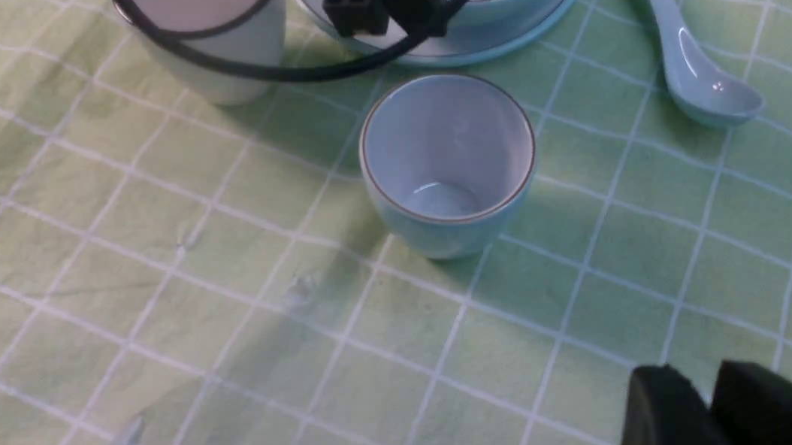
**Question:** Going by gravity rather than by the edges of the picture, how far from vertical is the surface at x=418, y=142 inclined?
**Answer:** Approx. 7 degrees

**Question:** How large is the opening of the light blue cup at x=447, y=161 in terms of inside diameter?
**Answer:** Approx. 0.07 m

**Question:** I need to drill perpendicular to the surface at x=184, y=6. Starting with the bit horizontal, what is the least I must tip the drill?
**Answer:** Approx. 21 degrees

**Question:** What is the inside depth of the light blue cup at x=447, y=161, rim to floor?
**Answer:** Approx. 0.07 m

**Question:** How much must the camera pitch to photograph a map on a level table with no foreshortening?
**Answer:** Approx. 25 degrees

